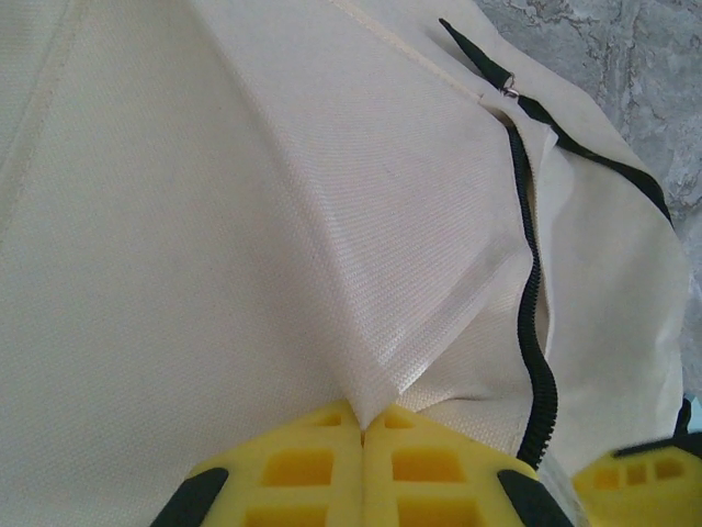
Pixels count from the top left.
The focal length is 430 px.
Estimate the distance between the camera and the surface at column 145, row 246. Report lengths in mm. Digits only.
159
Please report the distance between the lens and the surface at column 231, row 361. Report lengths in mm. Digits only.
158
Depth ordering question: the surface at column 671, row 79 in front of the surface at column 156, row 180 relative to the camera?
no
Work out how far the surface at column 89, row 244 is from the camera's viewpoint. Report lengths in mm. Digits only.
154
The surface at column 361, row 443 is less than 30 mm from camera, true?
no
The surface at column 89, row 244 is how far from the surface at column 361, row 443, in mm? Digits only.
133
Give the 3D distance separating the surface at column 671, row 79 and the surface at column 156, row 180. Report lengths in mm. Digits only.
380
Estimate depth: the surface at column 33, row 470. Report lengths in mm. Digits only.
137
